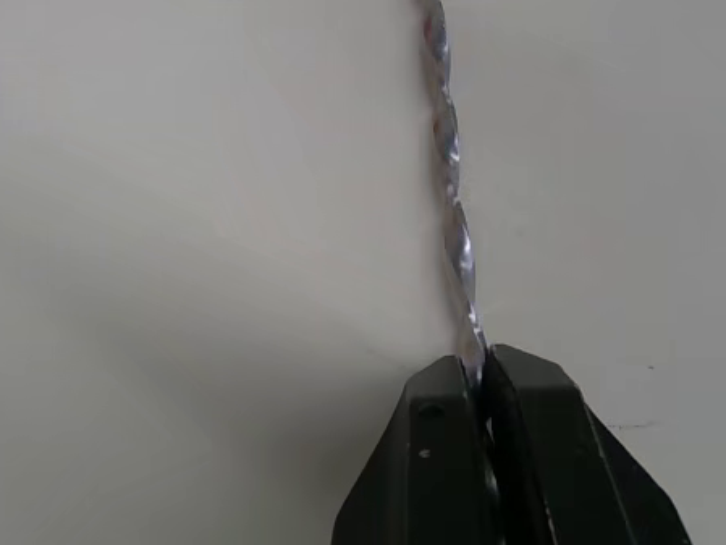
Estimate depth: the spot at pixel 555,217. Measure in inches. The camera is 4.3in from the spot at pixel 555,217.
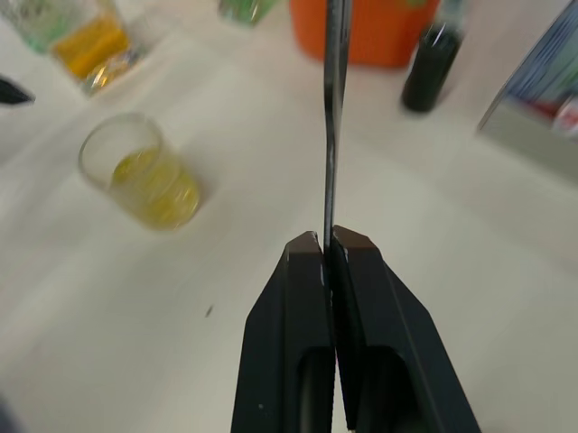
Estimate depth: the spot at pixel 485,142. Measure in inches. The camera is 14.0in from the spot at pixel 485,142.
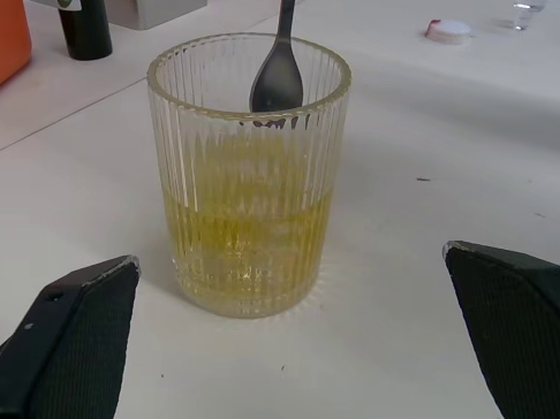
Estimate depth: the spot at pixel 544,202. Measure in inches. The camera is 10.0in from the spot at pixel 544,202.
